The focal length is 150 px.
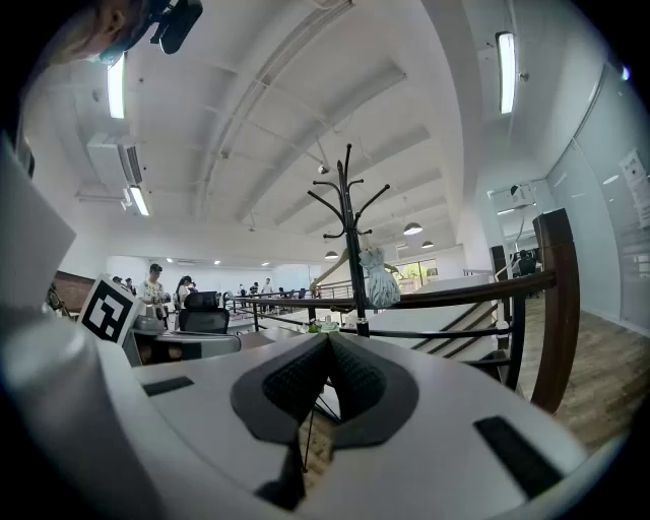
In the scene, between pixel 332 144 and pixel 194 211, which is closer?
pixel 332 144

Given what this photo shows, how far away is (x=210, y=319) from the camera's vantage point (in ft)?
3.51

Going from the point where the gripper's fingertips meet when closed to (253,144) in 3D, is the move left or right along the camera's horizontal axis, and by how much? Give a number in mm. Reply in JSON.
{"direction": "left", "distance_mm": 1321}

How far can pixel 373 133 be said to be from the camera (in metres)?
2.35

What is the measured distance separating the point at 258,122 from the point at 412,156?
317.6 centimetres

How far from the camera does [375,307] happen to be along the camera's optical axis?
0.53m

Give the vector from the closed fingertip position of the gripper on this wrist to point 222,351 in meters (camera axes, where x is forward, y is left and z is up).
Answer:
(0.042, 0.121, -0.061)

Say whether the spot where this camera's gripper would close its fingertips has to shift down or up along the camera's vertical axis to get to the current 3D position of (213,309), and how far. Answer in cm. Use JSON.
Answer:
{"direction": "down", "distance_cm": 38.2}

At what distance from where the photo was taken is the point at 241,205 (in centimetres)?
388.4

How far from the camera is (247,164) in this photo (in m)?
2.61

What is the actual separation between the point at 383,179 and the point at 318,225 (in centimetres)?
283.4

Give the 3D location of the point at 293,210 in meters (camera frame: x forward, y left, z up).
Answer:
(4.591, 1.088, 1.473)

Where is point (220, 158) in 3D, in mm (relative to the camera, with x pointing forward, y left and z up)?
(2128, 1906, 1767)

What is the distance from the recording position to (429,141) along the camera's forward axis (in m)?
2.40

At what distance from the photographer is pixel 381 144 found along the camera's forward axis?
2.62 meters

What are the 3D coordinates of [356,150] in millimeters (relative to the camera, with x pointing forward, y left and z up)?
(2751, -591, 2200)

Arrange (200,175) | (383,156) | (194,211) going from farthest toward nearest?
(194,211) → (383,156) → (200,175)

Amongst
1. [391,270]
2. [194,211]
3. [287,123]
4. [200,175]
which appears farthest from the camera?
[194,211]

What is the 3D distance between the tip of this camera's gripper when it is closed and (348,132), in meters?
3.20

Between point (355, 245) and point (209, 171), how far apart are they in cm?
335.6

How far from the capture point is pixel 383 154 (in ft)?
9.47

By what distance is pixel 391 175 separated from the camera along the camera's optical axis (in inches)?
136.69

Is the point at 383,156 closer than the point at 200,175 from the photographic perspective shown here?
No

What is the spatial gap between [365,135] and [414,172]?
1.79 metres

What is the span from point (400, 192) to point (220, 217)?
5462 mm

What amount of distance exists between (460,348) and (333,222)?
16.330ft
